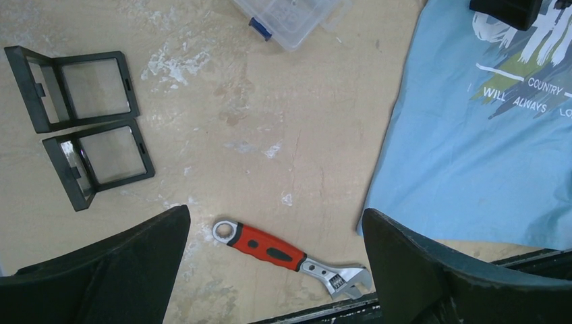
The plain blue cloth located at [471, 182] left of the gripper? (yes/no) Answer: no
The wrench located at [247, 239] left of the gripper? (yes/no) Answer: yes
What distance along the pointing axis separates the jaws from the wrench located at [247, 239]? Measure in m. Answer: 0.096 m
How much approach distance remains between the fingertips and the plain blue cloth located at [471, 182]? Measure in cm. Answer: 20.0 cm
